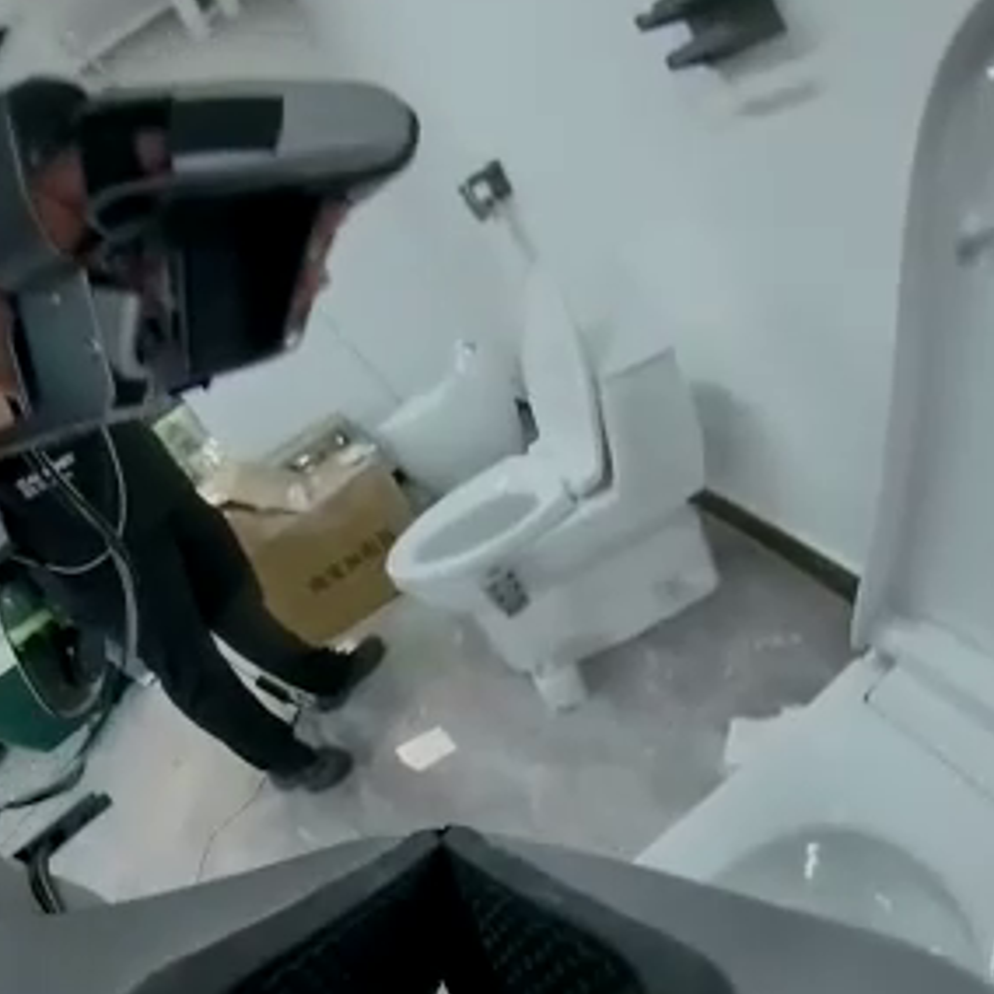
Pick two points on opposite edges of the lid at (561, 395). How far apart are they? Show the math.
Real size ≈ 43.7 cm
Opposite edges: (545, 273), (575, 495)
Size in the image = √((575 − 545)² + (495 − 273)²) = 224 px
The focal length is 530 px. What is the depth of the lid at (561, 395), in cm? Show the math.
Depth = focal length × real size ÷ size in the image = 530 × 43.7 ÷ 224 = 103.4 cm
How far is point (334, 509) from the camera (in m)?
1.745
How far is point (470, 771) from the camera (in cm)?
115.4
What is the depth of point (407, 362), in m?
2.504
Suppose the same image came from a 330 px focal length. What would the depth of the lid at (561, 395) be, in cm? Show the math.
Depth = focal length × real size ÷ size in the image = 330 × 43.7 ÷ 224 = 64.4 cm
